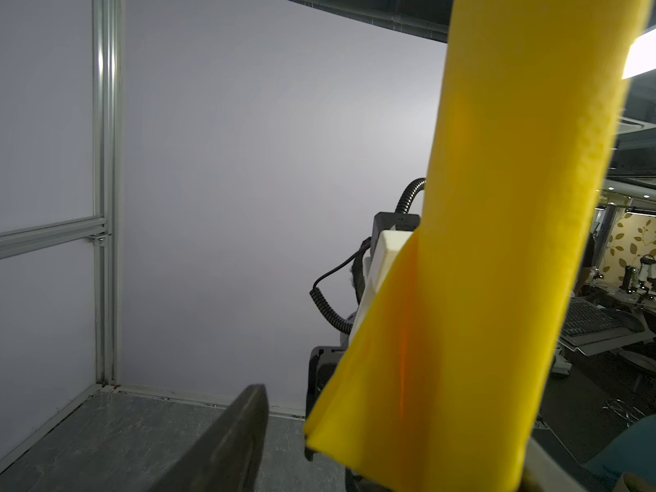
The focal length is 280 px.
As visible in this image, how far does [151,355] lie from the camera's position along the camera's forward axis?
0.81 metres

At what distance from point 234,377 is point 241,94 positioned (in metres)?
0.69

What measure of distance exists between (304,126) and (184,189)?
0.32 meters

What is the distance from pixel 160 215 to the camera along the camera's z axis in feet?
2.40

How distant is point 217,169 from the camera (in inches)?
27.61

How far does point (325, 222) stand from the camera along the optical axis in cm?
71.2

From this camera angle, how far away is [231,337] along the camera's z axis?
0.79 m

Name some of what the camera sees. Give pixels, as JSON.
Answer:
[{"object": "rolled paper napkin", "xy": [492, 255]}]

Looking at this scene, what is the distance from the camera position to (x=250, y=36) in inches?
25.05

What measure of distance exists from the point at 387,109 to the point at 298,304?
0.51 metres

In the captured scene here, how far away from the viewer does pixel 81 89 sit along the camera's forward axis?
2.083 ft

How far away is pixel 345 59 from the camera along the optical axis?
0.63 meters

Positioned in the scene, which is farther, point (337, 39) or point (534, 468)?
point (337, 39)

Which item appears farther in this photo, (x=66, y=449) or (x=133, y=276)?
(x=133, y=276)

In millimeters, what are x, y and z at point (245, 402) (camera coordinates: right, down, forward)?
(-24, 43, 86)

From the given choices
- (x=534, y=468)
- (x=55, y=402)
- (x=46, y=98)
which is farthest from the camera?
(x=55, y=402)

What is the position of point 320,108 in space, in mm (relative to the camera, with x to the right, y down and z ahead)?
(-13, -305, 657)

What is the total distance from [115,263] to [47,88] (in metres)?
0.36
